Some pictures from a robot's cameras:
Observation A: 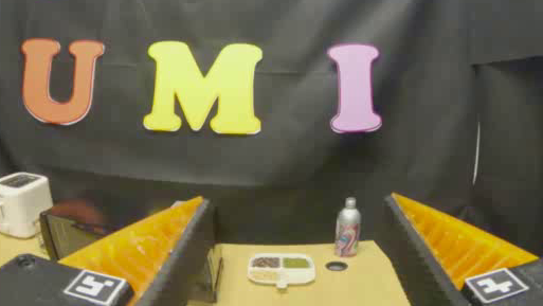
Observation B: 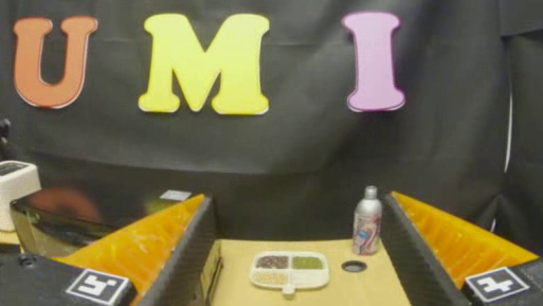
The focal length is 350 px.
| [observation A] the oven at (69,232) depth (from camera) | 0.638 m |
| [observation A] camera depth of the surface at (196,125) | 1.033 m |
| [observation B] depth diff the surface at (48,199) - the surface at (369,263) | 0.186 m |
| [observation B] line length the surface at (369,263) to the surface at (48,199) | 0.937 m |
